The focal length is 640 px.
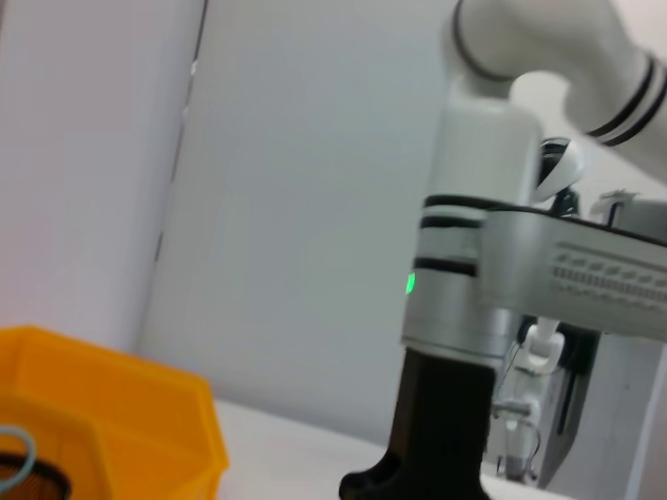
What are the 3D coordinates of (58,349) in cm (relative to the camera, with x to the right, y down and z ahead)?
(-23.7, 8.6, 55.6)

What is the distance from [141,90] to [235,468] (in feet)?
1.447

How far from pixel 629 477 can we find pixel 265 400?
1553mm

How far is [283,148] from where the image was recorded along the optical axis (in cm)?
87.2

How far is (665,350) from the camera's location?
194.6 cm

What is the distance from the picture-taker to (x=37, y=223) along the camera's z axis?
60.8cm

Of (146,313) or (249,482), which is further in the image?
(146,313)

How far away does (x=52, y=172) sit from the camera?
614mm

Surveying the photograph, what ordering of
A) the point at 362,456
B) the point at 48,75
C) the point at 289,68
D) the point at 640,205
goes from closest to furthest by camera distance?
1. the point at 48,75
2. the point at 362,456
3. the point at 289,68
4. the point at 640,205

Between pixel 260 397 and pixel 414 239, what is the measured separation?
300 mm

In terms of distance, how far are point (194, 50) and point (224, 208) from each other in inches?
8.63

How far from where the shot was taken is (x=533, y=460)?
1.970 metres

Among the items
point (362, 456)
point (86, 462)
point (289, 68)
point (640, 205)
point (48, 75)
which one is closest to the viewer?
point (86, 462)

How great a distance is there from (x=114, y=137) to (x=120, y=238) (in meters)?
0.133

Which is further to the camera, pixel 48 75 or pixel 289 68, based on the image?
pixel 289 68

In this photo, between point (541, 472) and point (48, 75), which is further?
point (541, 472)

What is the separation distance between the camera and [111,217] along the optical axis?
0.753m

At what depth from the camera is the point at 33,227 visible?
23.77 inches

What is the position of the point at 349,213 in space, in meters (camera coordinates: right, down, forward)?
(0.022, -0.049, 0.858)

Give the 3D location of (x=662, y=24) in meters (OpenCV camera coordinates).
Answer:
(1.283, -0.881, 2.546)

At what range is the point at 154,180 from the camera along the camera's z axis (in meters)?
0.852

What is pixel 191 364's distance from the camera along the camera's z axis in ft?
2.944

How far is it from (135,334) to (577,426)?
1557 millimetres
